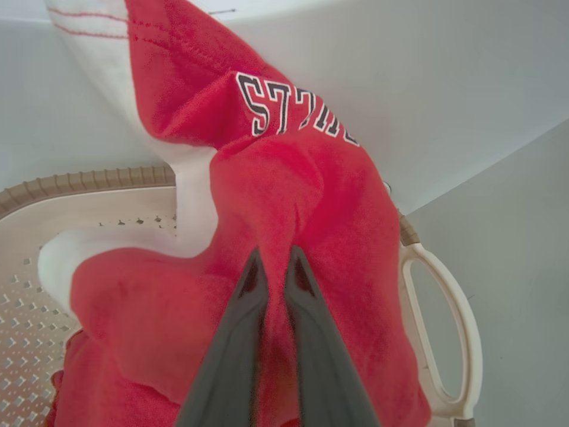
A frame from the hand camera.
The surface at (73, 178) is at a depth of 165 mm.
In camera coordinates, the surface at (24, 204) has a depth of 175 mm.
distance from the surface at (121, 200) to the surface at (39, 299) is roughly 96 mm
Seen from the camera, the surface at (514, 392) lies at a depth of 358 mm.
